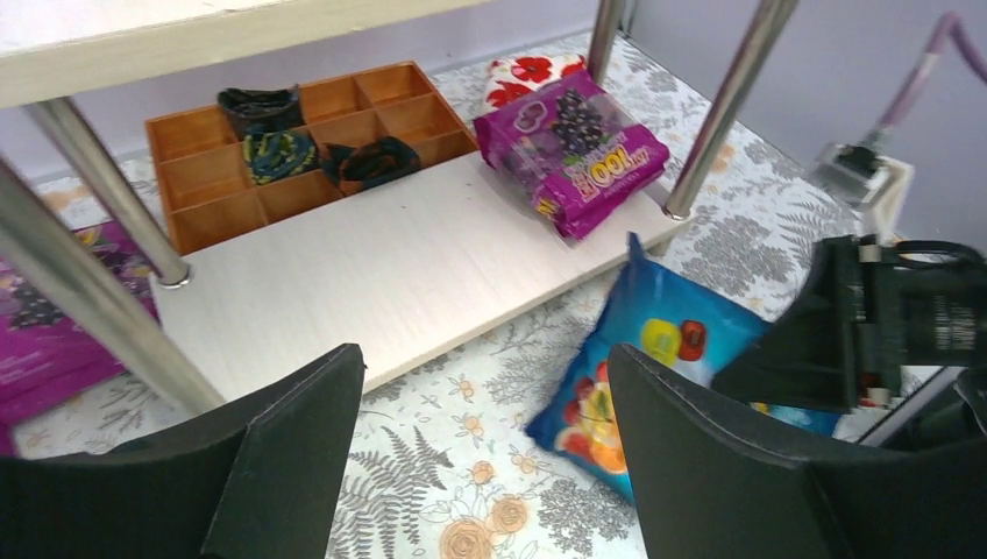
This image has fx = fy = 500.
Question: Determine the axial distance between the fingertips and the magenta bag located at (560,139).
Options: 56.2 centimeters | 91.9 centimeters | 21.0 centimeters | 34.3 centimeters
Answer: 34.3 centimeters

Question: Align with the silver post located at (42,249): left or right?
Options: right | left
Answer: left

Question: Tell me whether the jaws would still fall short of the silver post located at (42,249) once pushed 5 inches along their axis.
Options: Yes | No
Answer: No

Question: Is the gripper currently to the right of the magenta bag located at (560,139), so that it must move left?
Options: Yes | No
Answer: No

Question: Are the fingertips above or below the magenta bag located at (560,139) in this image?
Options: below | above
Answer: below

